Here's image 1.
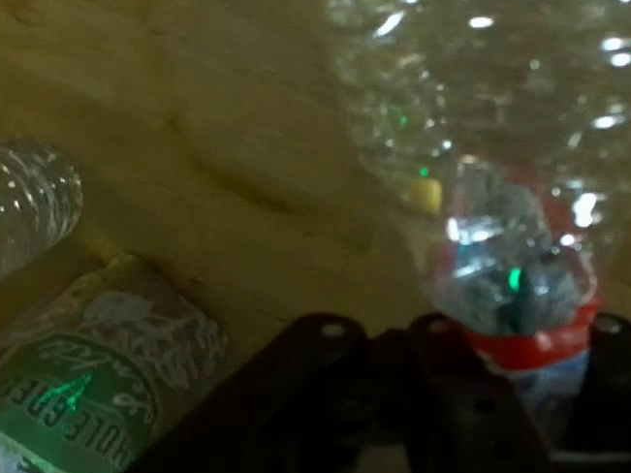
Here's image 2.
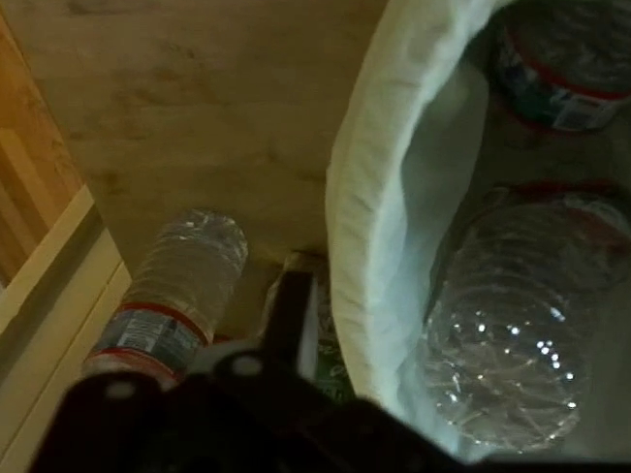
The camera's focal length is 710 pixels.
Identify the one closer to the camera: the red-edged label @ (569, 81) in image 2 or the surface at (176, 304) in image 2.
The red-edged label @ (569, 81) in image 2

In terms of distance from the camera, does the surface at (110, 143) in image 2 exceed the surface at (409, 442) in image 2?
Yep

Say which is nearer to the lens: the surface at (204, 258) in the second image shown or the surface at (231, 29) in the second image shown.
The surface at (231, 29) in the second image shown

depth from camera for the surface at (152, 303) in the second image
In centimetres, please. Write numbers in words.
Forty-four centimetres

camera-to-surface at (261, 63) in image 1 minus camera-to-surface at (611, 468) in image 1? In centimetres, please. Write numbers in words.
Twenty-six centimetres

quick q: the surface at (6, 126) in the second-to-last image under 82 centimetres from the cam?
Yep

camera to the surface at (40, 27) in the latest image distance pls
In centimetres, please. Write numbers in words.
Forty-four centimetres

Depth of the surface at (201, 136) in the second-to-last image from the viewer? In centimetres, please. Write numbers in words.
Thirty-seven centimetres

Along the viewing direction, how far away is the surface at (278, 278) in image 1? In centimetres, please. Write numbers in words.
Thirty-nine centimetres

